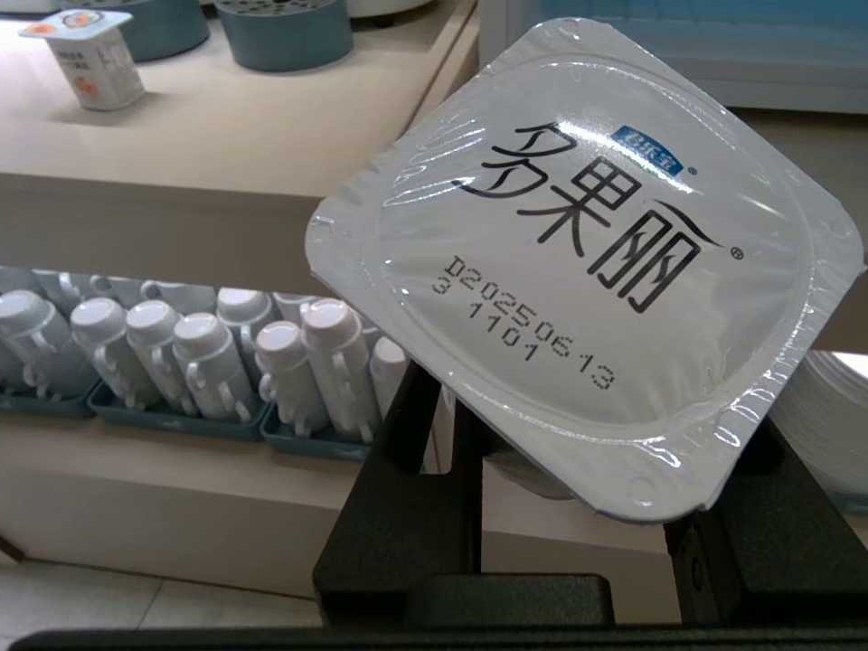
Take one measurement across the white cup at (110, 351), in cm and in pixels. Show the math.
True span ~ 16.4 cm
Opposite edges: (88, 300), (135, 408)
Span in the image = sqrt((135 - 88)**2 + (408 - 300)**2) = 118 px
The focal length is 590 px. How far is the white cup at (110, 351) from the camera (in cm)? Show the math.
Distance = focal length * true span / span in the image = 590 * 16.4 / 118 = 82.0 cm
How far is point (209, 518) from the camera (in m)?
0.84
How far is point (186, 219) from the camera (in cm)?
43.2
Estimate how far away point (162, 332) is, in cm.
76.8
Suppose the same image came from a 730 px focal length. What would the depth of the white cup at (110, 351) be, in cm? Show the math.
Distance = focal length * true span / span in the image = 730 * 16.4 / 118 = 101.5 cm
